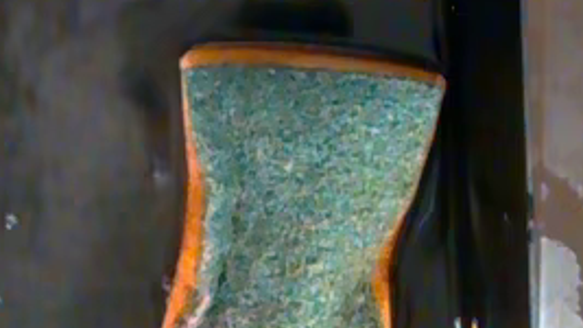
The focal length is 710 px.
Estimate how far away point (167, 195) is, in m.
0.173
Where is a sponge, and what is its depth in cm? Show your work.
Pixel: (311, 116)
Endpoints: (180, 257), (389, 280)
Apparent size = √((389 − 180)² + (280 − 257)²) = 210 px
Actual size ≈ 4.4 cm
Distance from the camera = focal length × actual size ÷ apparent size = 710 × 4.4 ÷ 210 = 14.9 cm
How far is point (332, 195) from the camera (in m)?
0.145
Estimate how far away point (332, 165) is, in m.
0.144
